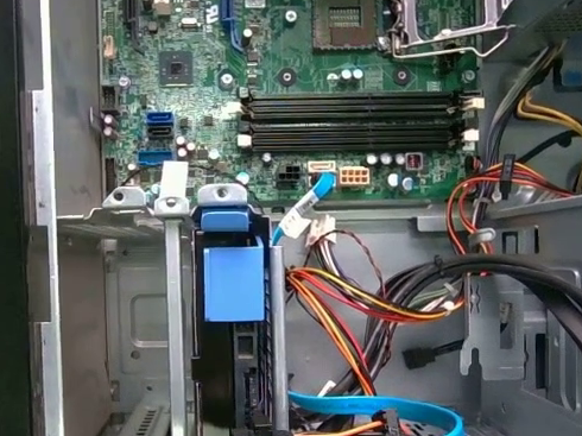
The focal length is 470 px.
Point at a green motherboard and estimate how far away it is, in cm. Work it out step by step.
Pixel: (184, 56)
Opposite edges: (102, 92), (472, 92)
Apparent span = 472 - 102 = 370 px
Physical span ≈ 23.6 cm
Depth = focal length × physical span / apparent span = 470 × 23.6 / 370 = 30.0 cm
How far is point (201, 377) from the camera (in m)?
0.173
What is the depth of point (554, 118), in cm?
26.3
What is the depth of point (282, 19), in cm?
30.5
